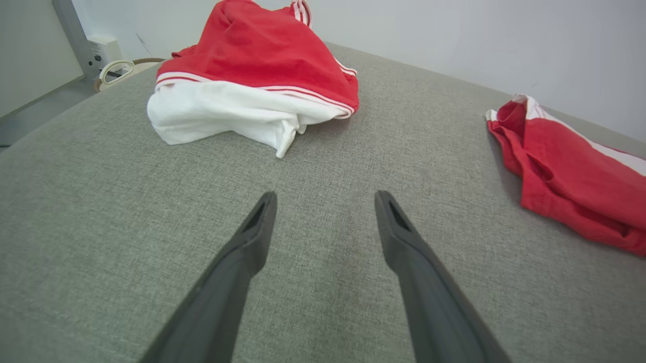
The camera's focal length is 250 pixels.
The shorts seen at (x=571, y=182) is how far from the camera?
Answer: 17.3 cm
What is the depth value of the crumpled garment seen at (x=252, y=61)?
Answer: 19.2 cm
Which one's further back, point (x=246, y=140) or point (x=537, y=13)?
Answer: point (x=537, y=13)
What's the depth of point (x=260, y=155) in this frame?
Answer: 18.1 cm
